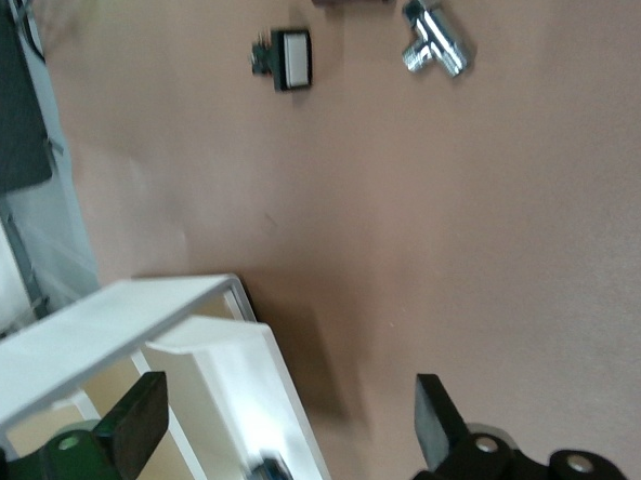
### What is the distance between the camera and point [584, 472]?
Estimated at 9.2cm.

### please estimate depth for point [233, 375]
About 50.1cm.

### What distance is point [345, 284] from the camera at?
About 44.3cm.

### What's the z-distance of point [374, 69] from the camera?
It's about 33.2cm away.

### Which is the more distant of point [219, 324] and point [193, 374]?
That's point [193, 374].

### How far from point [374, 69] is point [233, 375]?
Looks like 37.3cm.

